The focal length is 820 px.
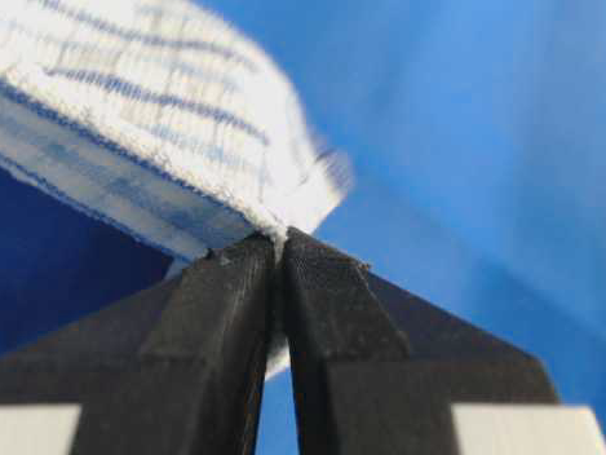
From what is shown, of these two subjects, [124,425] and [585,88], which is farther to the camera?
[585,88]

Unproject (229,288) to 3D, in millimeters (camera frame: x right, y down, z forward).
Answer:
(-10, 8, 112)

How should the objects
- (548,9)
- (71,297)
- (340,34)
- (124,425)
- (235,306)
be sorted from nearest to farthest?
(124,425) → (235,306) → (71,297) → (340,34) → (548,9)

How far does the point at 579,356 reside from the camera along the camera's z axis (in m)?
0.335

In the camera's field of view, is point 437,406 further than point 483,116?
No

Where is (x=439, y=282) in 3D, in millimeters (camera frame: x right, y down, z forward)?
(49, 20, 296)

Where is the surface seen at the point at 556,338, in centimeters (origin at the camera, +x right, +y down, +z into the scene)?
(10.0, 4.4, 32.9)

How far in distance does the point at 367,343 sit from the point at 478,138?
0.241 m

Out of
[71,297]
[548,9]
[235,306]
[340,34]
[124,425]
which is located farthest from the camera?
[548,9]

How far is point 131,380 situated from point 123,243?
0.138 meters

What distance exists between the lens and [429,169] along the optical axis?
0.306 meters

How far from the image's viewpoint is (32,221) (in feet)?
0.665

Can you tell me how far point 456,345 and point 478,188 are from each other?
0.755 feet

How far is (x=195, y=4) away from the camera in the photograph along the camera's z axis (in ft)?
0.823

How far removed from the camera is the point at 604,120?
0.385 m

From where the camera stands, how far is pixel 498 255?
31.8 cm

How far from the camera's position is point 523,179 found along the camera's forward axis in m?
0.339

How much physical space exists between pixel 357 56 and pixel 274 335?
0.171 meters

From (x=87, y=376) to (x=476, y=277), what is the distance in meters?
0.242

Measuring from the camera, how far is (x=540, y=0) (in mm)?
376

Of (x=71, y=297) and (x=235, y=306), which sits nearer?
(x=235, y=306)

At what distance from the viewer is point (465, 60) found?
0.333m

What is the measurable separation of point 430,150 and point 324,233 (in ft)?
0.213
